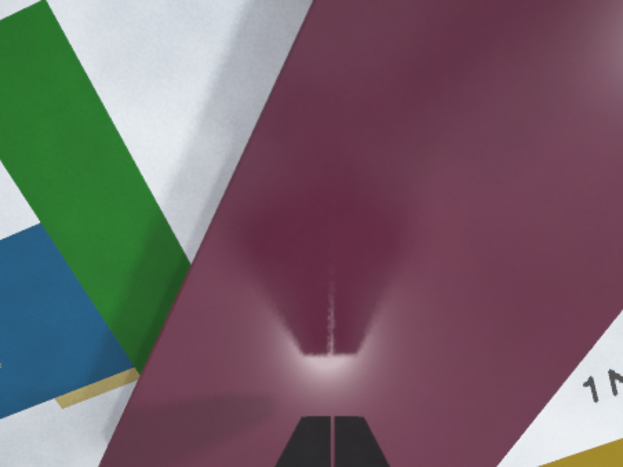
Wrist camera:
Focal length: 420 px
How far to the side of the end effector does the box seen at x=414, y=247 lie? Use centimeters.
Right by 2.1 centimeters.

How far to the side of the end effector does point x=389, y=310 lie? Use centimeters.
Right by 1.5 centimeters.

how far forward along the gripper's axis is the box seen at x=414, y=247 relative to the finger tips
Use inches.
0.7 inches.

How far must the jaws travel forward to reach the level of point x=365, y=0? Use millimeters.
16 millimeters.

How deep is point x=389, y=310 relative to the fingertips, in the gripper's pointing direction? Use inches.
0.7 inches.

